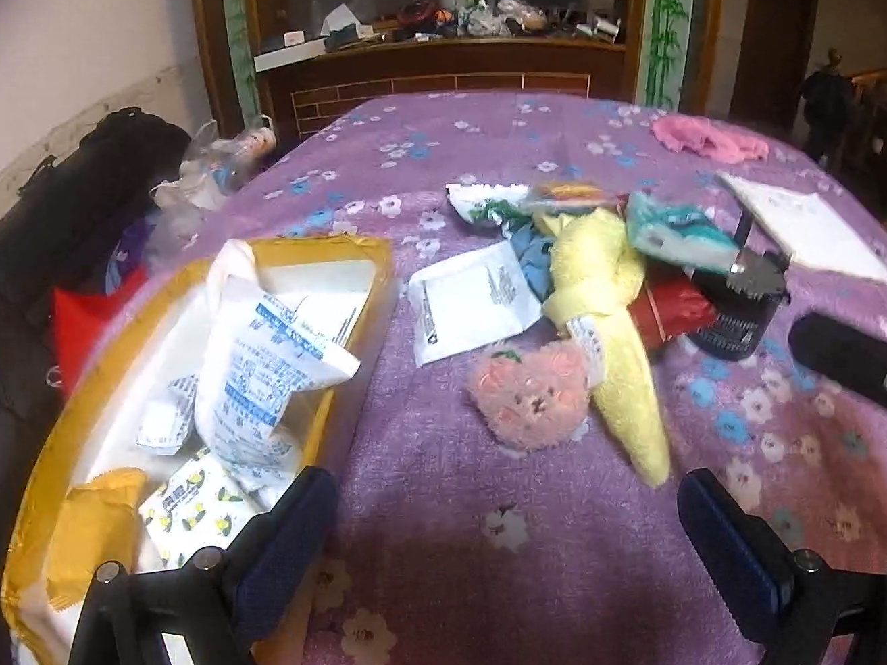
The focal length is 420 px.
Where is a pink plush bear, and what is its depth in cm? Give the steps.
Location: (534, 400)
Opposite edges: (474, 404), (589, 390)
Apparent size = sqrt((589 - 474)^2 + (404 - 390)^2) = 116 px
Actual size: about 5.4 cm
Distance from the camera = focal length * actual size / apparent size = 420 * 5.4 / 116 = 19.6 cm
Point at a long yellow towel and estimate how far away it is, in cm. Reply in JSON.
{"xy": [608, 315], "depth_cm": 19.9}
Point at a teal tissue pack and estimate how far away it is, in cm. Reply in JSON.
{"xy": [675, 231], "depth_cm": 19.0}
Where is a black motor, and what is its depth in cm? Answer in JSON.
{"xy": [743, 309], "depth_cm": 20.9}
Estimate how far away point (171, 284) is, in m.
0.243
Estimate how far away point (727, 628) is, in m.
0.127
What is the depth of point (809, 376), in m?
0.227
